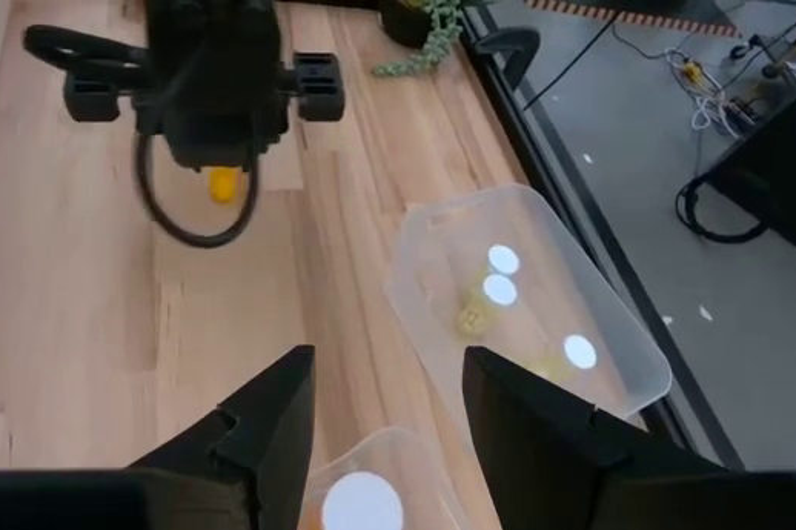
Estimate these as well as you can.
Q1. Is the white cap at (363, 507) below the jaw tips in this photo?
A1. yes

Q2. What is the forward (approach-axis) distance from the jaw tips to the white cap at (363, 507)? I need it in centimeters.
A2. 11.3

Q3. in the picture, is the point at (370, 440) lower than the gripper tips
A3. yes

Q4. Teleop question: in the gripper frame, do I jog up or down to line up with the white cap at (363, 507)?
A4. down

